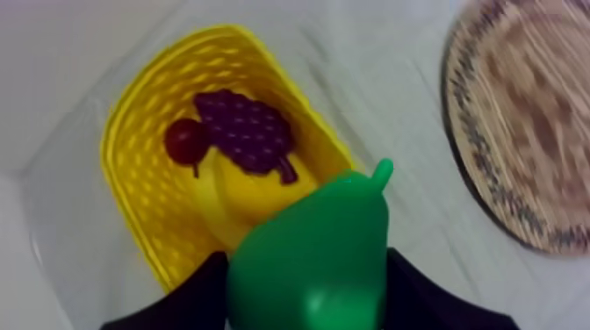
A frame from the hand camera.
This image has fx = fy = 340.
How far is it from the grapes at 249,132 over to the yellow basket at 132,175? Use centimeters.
Approx. 13.1 cm

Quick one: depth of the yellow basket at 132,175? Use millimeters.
Approx. 321 mm

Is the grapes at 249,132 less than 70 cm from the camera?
Yes

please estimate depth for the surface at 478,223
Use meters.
Approx. 0.315 m

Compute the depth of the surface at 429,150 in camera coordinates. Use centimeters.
Approx. 33.5 cm

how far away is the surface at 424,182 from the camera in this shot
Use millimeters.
Approx. 334 mm

